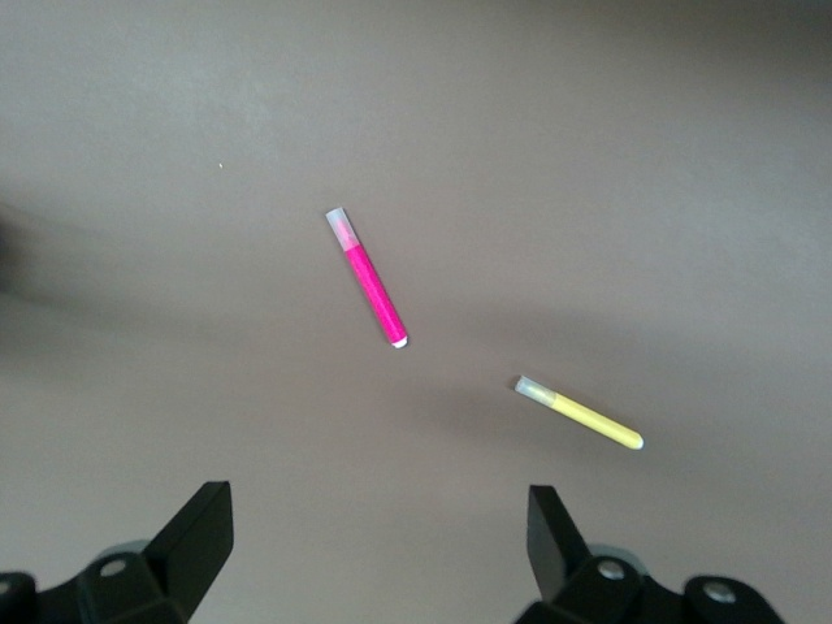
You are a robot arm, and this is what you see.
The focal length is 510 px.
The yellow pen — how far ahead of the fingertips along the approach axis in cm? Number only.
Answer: 29.3
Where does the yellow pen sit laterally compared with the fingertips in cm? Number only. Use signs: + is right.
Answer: +16.1
